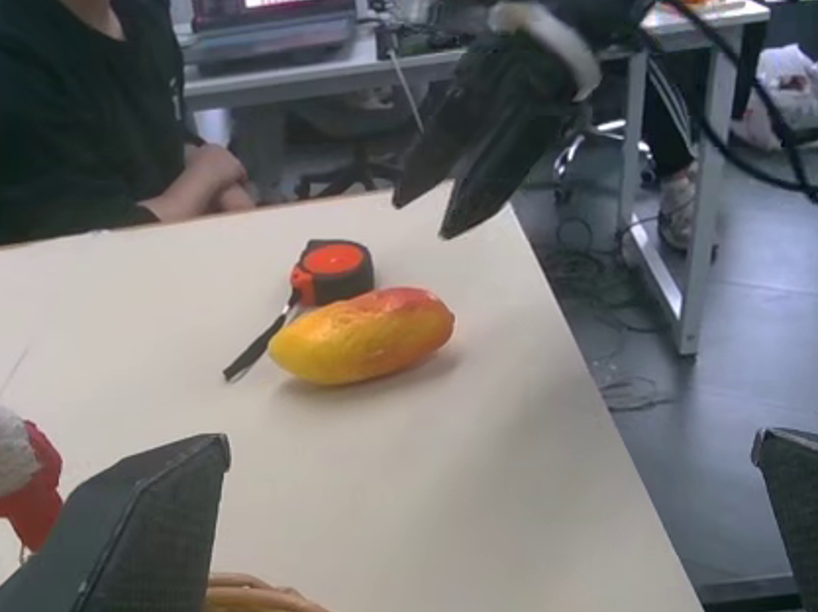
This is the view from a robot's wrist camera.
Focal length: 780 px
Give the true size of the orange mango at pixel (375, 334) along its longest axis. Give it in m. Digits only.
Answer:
0.113
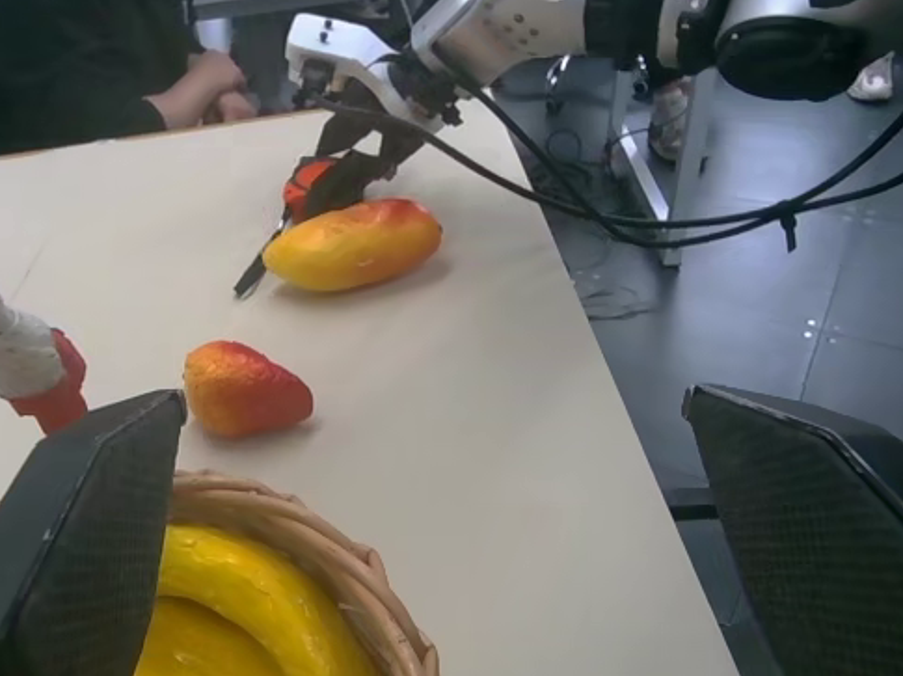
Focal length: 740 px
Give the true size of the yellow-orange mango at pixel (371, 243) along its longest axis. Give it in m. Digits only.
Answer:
0.112
